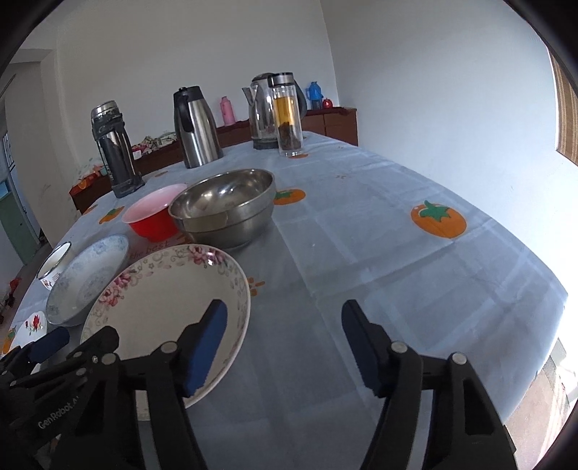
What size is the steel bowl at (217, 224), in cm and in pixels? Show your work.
Real size ≈ 10.5 cm
Opposite edges: (175, 223), (274, 198)
Apparent size = √((274 − 175)² + (223 − 198)²) = 102 px
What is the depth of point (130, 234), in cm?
33.3
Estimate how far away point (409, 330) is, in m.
0.14
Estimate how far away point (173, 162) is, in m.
2.02
